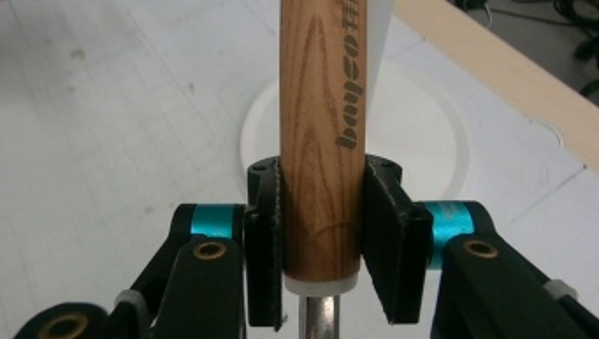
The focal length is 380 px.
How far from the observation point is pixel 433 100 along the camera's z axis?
0.371m

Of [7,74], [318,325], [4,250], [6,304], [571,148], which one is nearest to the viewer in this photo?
[318,325]

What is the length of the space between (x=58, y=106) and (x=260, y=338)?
323mm

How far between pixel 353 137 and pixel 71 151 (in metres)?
0.365

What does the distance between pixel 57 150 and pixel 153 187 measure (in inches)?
4.60

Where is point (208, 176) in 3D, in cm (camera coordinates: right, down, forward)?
(-8.4, 0.6, 34.5)

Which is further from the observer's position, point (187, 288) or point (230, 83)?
point (230, 83)

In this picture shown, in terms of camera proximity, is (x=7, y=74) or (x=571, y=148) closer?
(x=571, y=148)

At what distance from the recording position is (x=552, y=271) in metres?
0.301

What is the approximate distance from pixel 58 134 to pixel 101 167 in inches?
2.74

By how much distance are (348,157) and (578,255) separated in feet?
1.009

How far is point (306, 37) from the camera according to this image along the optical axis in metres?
0.086

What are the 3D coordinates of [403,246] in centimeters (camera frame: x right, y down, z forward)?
(2.0, 1.5, 7.4)

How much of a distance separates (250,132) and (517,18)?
1.416m

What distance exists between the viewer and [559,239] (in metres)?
0.313

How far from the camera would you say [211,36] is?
0.443 metres

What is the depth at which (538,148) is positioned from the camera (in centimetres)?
35.6

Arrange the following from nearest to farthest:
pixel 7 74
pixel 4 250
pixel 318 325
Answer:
pixel 318 325 → pixel 4 250 → pixel 7 74

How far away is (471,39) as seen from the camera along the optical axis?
1.414 ft

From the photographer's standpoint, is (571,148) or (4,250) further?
(571,148)

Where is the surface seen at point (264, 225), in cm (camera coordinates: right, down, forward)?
(-0.7, 1.1, 7.5)

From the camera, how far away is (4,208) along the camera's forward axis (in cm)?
33.5

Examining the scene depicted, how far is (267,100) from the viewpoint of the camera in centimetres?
37.2
